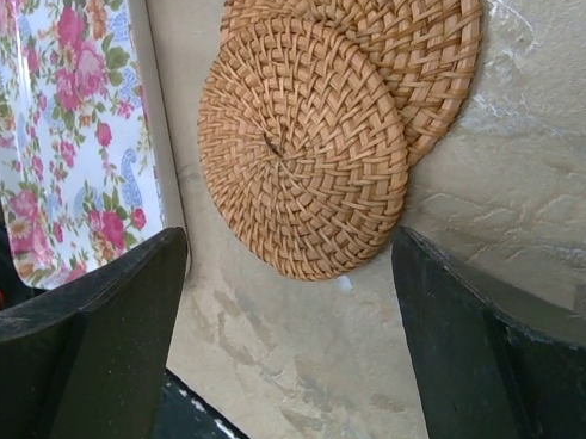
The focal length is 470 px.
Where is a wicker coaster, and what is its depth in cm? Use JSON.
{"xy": [302, 144], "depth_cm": 17.0}
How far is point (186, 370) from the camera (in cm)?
26.4
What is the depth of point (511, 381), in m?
0.069
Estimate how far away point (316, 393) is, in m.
0.202
